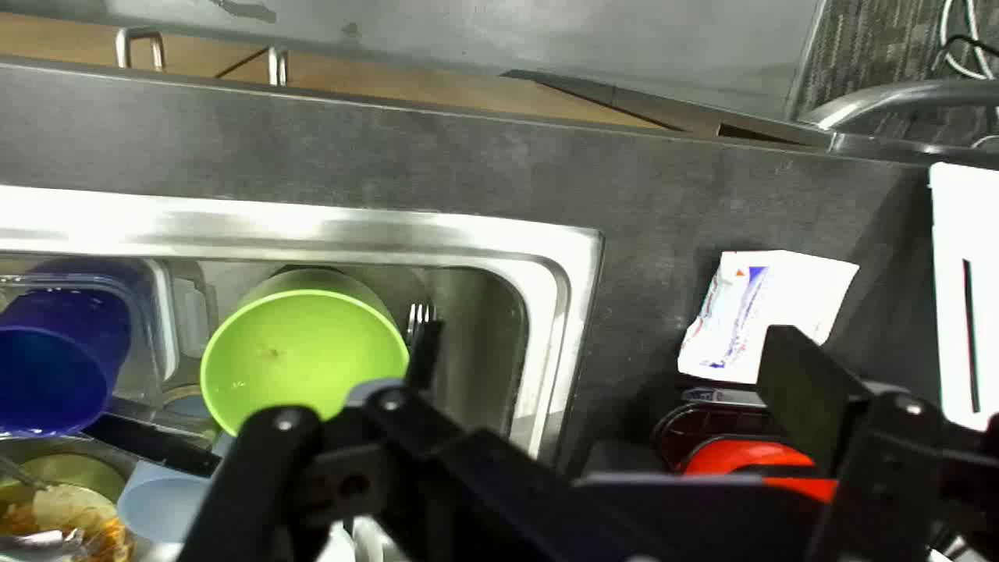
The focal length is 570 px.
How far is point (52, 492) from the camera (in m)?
0.453
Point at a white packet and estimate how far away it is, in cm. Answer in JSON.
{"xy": [775, 287], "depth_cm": 42.3}
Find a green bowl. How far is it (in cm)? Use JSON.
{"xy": [307, 342], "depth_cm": 45.0}
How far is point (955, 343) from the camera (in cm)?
37.4
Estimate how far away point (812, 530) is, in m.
0.079
